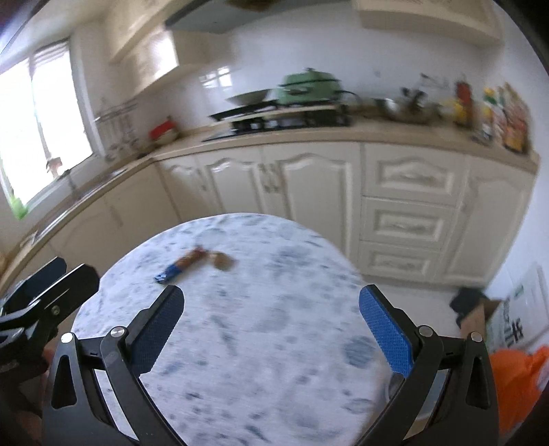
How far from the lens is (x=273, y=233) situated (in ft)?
1.319

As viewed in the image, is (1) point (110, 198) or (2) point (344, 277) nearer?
(2) point (344, 277)

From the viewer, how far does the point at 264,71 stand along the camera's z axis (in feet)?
3.538

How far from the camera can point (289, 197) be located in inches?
36.52

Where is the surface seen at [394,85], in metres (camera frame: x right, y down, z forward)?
(0.667, -0.743, 0.800)

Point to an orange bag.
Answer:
(515, 388)

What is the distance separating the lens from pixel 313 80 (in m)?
0.666

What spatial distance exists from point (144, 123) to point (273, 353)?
199.4 centimetres

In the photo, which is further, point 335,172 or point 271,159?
point 271,159

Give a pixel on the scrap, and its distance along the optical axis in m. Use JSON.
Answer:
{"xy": [223, 261], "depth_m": 0.362}

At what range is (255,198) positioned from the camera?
102.3 cm

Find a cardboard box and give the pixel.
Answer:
(480, 316)

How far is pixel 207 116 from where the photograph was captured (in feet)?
4.796

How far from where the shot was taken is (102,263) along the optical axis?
0.975 metres

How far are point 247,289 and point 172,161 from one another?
1105mm

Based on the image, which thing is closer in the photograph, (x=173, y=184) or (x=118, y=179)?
(x=118, y=179)

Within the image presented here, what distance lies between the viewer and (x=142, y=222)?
3.974 ft

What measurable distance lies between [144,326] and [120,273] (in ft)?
1.447

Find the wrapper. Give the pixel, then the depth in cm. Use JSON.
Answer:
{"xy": [182, 264], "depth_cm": 36.2}

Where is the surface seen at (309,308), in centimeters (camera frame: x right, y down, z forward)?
(5.1, 10.7, 25.4)

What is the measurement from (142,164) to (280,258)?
4.060 ft
